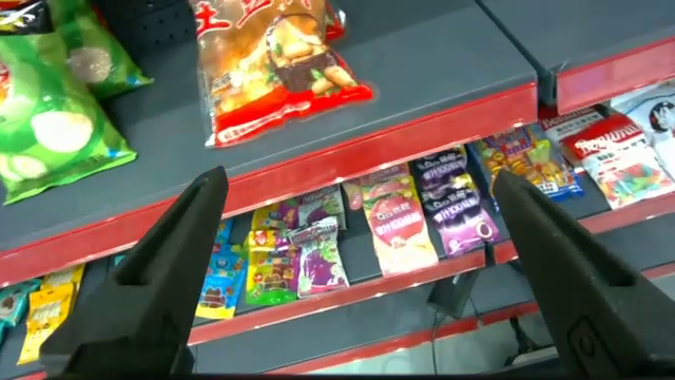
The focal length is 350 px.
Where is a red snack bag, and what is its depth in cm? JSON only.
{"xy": [277, 78], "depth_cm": 34.2}
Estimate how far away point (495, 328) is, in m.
0.98
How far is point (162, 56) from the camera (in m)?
0.51
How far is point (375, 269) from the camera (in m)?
0.69
